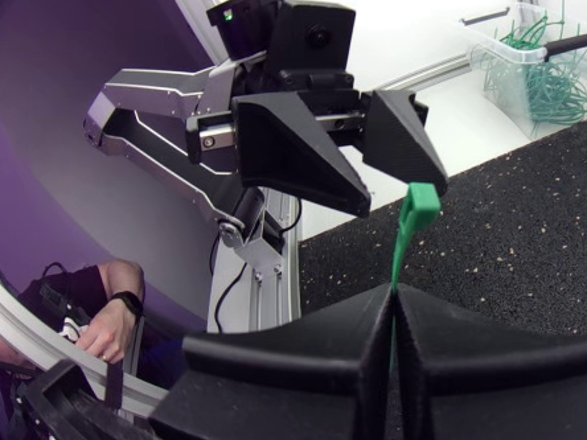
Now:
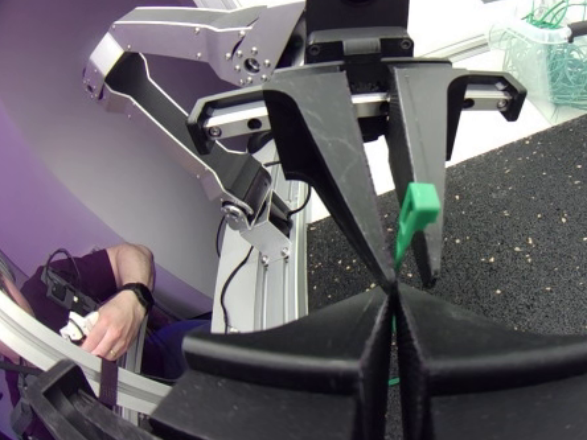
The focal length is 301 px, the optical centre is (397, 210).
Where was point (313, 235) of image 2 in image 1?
[305, 252]
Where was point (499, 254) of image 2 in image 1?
[482, 264]
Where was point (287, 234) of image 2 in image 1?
[280, 251]
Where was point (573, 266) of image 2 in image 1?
[553, 272]
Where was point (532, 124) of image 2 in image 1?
[512, 141]
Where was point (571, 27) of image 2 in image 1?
[547, 46]
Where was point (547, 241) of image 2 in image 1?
[528, 250]
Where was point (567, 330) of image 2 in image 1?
[550, 333]
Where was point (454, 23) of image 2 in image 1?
[437, 44]
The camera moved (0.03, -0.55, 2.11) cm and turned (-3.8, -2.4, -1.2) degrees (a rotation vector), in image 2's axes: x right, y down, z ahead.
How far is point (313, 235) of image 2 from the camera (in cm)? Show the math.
Same point in image 1: (305, 252)
Lens distortion: small
Without the rotation = (305, 252) rotated by (3.8, 2.4, 1.2) degrees = (319, 230)
Parallax in x = 319 - 313 = 6 px, too small to triangulate
Depth by eye ~ 45.2 cm
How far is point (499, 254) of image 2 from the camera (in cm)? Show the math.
Same point in image 1: (482, 264)
Lens distortion: small
Without the rotation = (482, 264) rotated by (3.8, 2.4, 1.2) degrees = (494, 246)
Parallax in y = 246 - 254 = -8 px, too small to triangulate
Depth by eye ~ 32.7 cm
